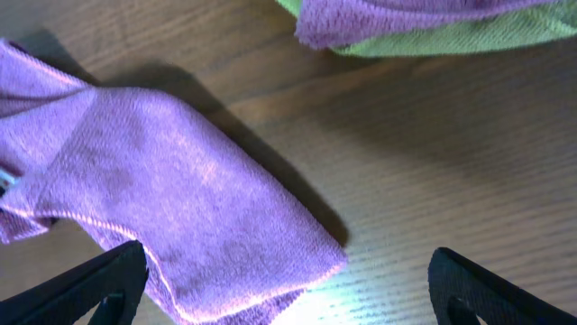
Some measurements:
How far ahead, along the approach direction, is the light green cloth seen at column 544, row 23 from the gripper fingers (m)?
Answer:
0.082
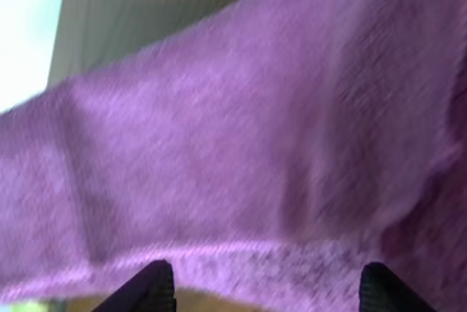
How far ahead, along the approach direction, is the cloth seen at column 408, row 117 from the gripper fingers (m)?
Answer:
0.033
